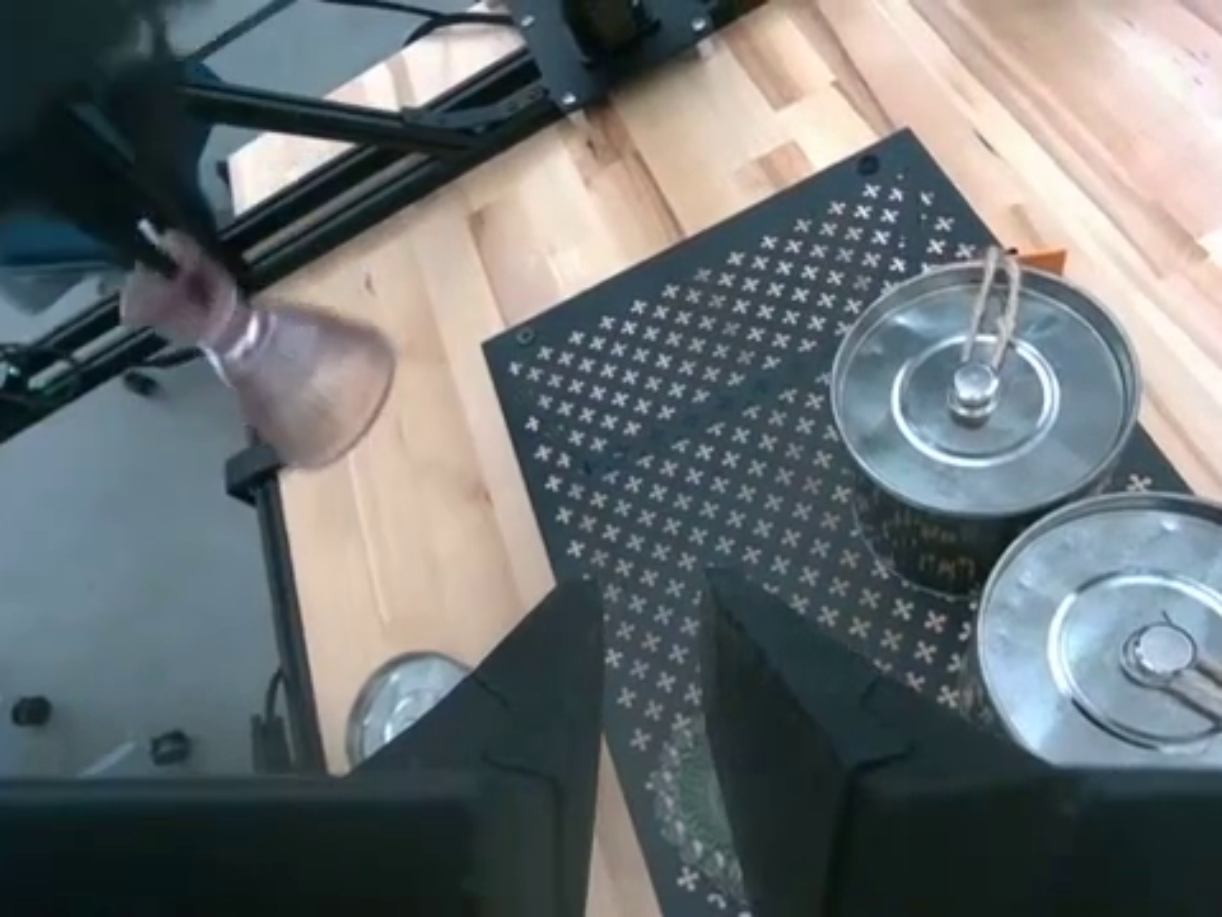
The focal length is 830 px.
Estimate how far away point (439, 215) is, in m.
0.65
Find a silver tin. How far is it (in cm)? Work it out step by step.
Position in the image: (986, 434)
Opposite edges: (882, 296), (1053, 508)
Span in the image = sqrt((1053 - 882)^2 + (508 - 296)^2) = 272 px
Actual span ≈ 7.6 cm
Distance from the camera = focal length * actual span / span in the image = 830 * 7.6 / 272 = 23.2 cm
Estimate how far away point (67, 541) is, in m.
1.88
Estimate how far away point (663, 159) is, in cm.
58.7
